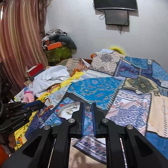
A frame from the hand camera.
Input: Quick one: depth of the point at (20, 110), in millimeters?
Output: about 161 mm
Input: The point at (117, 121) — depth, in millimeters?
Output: about 210 mm
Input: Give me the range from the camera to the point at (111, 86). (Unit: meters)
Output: about 0.400 m
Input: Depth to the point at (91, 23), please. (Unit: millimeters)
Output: about 1194 mm
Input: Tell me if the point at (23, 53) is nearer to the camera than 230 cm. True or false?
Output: true
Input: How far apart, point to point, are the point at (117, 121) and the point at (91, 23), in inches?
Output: about 62.9 in
